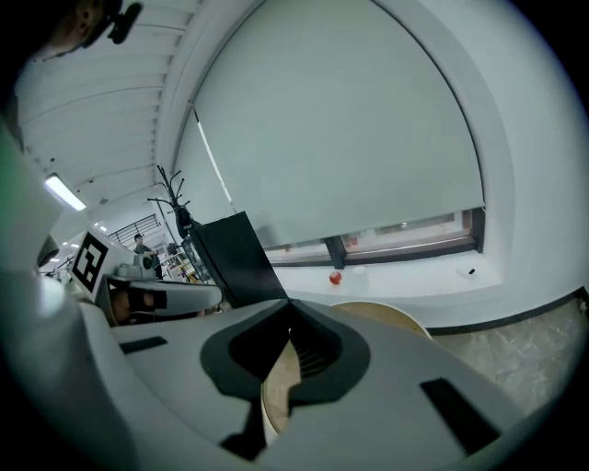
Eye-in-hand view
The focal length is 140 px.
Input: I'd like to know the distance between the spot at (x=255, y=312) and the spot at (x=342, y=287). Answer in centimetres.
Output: 83.0 cm.
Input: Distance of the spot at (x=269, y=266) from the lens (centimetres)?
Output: 98.7 cm.
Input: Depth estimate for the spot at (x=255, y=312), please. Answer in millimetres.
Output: 81 mm.
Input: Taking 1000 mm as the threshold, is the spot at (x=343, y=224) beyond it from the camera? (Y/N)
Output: N.
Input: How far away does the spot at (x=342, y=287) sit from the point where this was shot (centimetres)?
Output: 79.4 cm.
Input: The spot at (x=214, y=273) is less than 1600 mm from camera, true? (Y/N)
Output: Y.
